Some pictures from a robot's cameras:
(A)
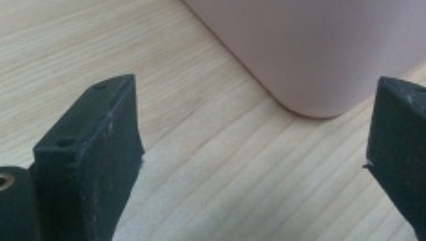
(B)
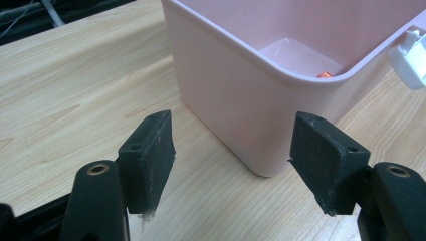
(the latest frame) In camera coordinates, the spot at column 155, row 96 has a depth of 26.9 cm.
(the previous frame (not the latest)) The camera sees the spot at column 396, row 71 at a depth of 14.6 cm.
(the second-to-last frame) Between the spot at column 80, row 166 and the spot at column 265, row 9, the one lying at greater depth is the spot at column 265, row 9.
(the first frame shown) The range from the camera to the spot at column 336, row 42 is 11.6 cm.
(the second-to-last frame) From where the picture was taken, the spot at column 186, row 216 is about 13.2 cm away.
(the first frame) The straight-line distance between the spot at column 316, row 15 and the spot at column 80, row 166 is 7.7 cm.
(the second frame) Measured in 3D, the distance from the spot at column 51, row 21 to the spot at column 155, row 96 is 177.2 cm.
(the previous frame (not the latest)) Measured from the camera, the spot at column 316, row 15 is 11.1 cm away.
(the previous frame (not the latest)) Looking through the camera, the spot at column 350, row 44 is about 11.6 cm away.
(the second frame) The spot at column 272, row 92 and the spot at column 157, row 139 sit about 6.0 cm from each other.
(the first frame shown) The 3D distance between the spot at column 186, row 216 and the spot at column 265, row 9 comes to 7.3 cm.
